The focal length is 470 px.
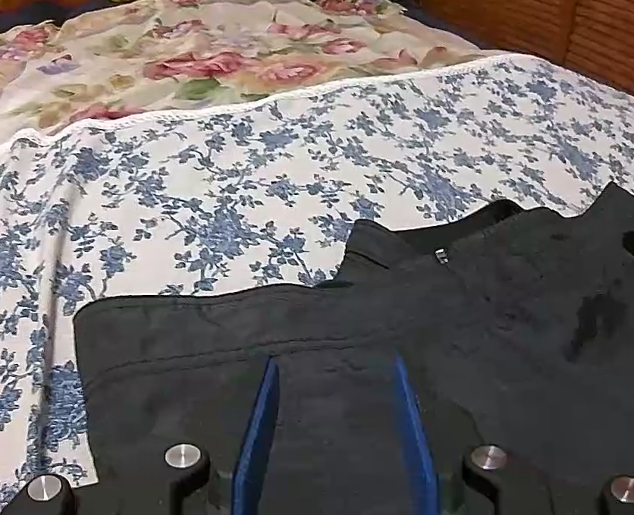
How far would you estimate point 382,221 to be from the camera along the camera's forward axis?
37.1 cm

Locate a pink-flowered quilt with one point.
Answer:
(196, 64)

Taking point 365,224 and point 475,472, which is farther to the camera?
point 365,224

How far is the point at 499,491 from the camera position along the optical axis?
0.072 m

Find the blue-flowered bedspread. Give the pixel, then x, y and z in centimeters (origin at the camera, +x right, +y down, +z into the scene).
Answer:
[120,216], at (-15.5, -3.2, 34.7)

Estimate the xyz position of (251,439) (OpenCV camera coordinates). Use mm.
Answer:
(-13, 36, 87)

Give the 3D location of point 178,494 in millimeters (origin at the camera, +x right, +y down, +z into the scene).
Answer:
(-24, 40, 70)

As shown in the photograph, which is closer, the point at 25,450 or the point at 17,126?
the point at 25,450

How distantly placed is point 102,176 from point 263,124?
0.633 feet

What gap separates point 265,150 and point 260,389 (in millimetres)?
377

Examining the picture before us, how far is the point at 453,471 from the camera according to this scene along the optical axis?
7.9 cm

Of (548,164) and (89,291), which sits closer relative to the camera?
(89,291)

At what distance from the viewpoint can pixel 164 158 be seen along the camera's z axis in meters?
0.435

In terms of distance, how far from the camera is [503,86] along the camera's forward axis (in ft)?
2.012

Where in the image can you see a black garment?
(500, 352)

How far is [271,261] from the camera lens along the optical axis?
31.9cm

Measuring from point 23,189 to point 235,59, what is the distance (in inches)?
19.39

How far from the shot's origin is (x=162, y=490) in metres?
0.068

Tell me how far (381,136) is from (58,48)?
796 mm

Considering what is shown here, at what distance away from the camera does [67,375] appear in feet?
0.741
